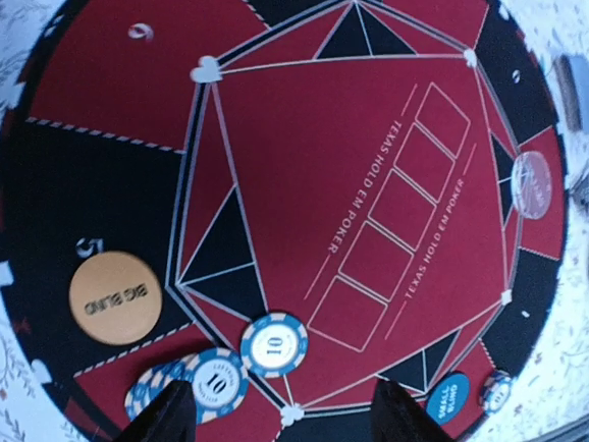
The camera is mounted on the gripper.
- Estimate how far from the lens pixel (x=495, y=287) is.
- Approx. 25.4 cm
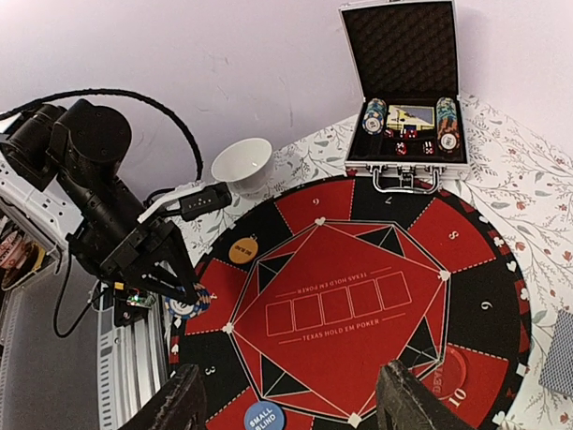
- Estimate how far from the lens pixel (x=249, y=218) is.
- Approx. 53.9 cm
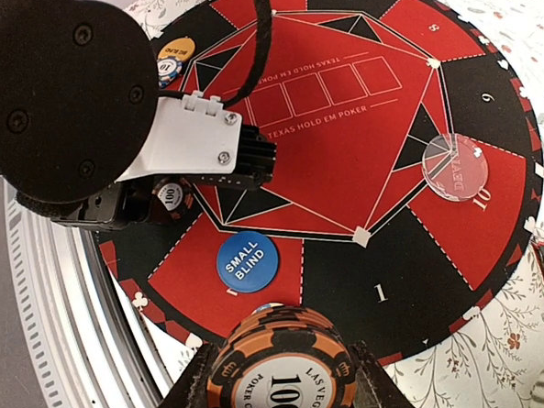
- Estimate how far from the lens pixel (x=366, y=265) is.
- Approx. 22.2 cm
